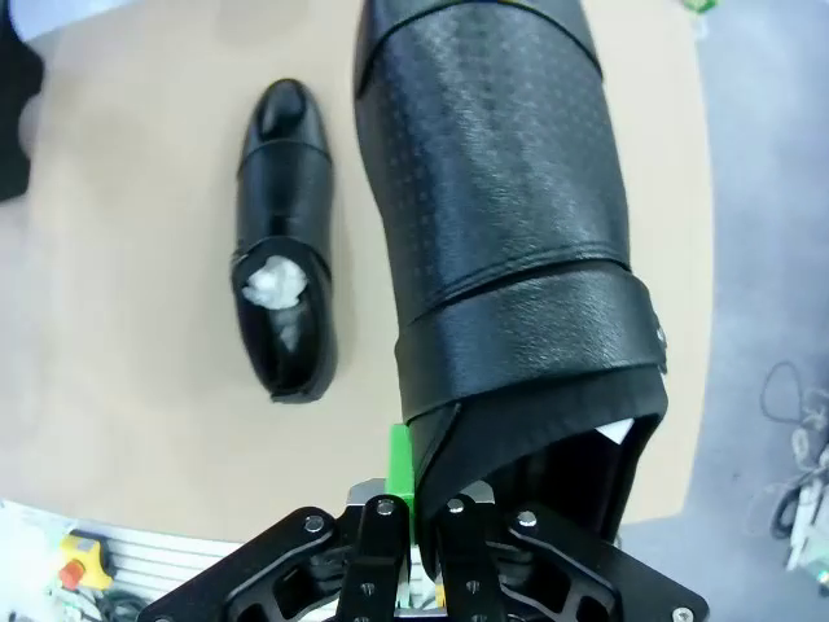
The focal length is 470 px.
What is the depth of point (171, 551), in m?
0.589
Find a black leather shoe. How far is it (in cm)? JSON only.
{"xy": [280, 275], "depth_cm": 33.0}
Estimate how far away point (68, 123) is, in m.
0.379
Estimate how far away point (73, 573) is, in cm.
50.6
